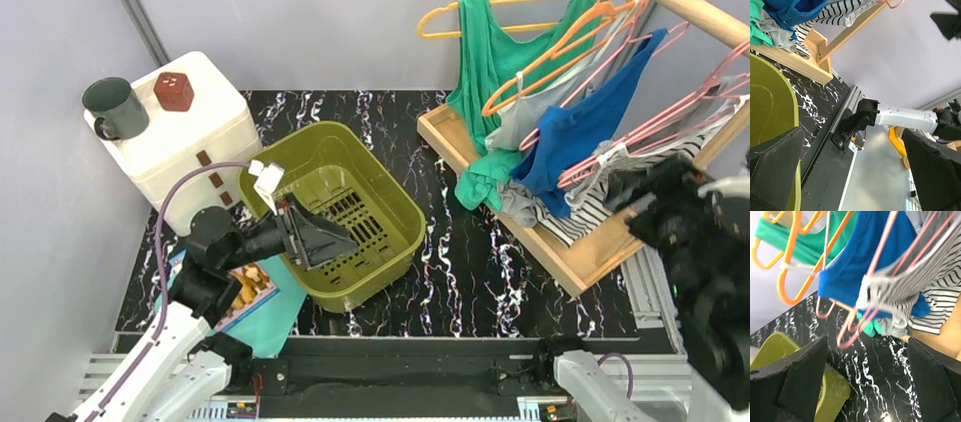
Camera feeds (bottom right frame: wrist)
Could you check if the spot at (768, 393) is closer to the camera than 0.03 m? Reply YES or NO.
NO
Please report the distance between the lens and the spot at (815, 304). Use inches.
35.4 in
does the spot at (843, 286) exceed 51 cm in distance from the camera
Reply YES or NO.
NO
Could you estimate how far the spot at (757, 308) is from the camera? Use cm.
93.7 cm
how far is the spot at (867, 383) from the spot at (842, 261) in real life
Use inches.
17.4 in
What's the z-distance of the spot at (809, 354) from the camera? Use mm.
105 mm
